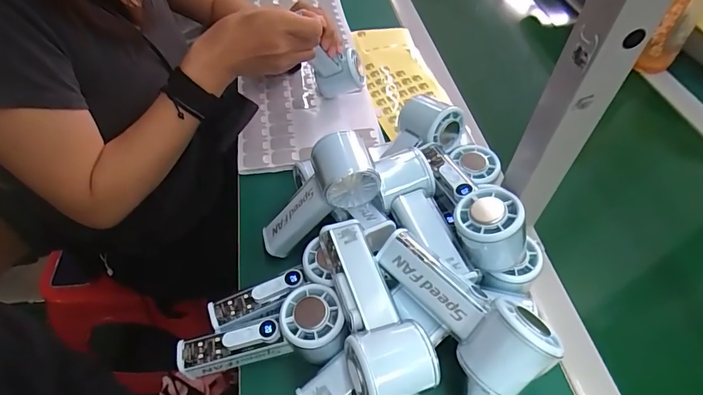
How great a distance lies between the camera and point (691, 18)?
26.47 inches

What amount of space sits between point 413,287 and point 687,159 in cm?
78.3

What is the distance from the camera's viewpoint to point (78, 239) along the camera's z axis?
2.049 feet

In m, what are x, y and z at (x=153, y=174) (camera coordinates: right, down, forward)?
(-0.224, -0.026, 0.480)

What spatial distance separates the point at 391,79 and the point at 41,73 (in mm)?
463

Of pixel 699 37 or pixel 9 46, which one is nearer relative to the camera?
pixel 9 46

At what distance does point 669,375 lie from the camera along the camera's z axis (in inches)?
29.40

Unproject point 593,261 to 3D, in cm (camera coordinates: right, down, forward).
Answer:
(61.8, 16.3, 116.4)

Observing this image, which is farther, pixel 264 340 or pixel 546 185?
pixel 546 185

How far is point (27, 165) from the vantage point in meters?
0.43

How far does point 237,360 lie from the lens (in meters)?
0.39

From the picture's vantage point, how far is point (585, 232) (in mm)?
1149

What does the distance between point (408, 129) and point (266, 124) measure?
0.698 feet

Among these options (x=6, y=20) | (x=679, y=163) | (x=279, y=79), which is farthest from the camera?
(x=679, y=163)

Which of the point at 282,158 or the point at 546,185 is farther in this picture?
the point at 282,158

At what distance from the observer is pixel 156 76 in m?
0.53

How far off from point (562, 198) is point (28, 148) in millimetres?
1113

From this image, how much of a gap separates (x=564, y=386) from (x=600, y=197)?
30.27 inches

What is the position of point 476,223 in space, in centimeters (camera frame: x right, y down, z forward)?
(10.7, 2.3, 38.4)

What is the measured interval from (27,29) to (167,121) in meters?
0.15

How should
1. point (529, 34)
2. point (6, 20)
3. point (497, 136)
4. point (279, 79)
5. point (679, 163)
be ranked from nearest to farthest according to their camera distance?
1. point (6, 20)
2. point (279, 79)
3. point (679, 163)
4. point (529, 34)
5. point (497, 136)

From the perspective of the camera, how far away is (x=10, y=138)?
0.41m

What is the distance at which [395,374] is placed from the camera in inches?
13.02
